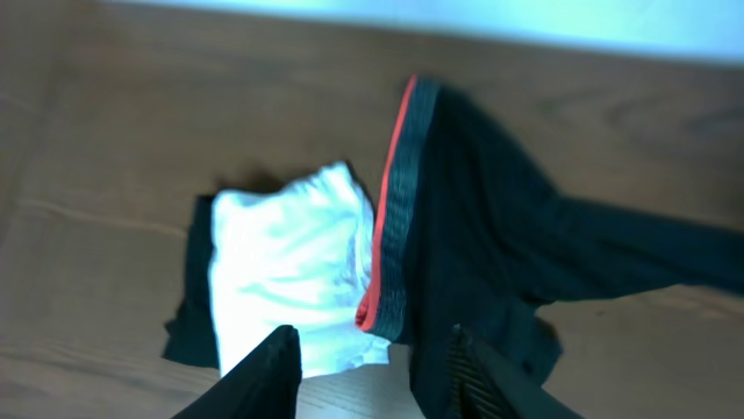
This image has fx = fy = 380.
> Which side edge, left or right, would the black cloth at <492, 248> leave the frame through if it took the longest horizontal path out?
left
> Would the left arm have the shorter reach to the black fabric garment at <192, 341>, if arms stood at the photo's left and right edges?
yes
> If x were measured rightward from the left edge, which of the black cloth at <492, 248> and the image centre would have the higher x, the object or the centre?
the object
